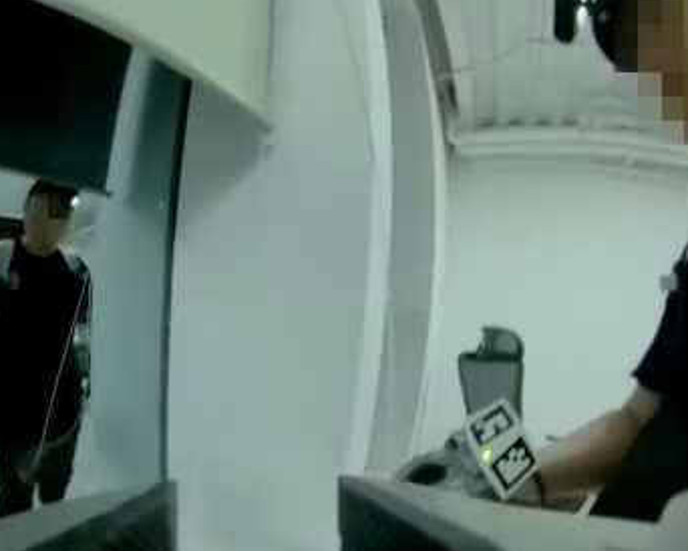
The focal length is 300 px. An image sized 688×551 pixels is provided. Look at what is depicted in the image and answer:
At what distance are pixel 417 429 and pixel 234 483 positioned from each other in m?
0.926

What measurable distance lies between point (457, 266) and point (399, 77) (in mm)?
1493

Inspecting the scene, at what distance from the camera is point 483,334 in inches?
56.18

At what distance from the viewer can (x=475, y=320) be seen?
227.7 centimetres

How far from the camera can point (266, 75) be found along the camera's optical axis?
439 mm

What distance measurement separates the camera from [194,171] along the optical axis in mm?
489

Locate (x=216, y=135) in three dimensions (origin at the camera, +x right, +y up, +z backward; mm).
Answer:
(-203, 250, -477)

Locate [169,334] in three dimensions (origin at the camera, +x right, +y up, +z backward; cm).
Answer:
(-30.9, -10.1, -47.1)

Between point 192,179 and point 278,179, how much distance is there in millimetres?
187

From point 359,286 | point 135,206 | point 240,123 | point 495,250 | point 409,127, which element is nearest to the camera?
point 359,286

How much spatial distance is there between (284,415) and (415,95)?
1.274 meters

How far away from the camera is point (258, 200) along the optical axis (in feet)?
1.413

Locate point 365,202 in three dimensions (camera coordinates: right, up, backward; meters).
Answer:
(0.027, 0.088, -0.379)

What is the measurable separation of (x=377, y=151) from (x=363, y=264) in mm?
144

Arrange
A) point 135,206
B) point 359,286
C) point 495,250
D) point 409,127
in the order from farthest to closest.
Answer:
1. point 495,250
2. point 409,127
3. point 135,206
4. point 359,286

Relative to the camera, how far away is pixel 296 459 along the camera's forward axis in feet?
1.168

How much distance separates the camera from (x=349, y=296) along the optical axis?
371 millimetres

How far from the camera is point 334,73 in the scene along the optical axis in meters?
0.409

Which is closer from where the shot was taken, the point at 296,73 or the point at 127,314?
the point at 296,73

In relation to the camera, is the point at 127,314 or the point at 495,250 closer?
the point at 127,314

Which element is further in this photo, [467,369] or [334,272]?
[467,369]

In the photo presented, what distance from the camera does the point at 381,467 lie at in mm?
1043

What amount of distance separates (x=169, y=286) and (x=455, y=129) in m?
2.226
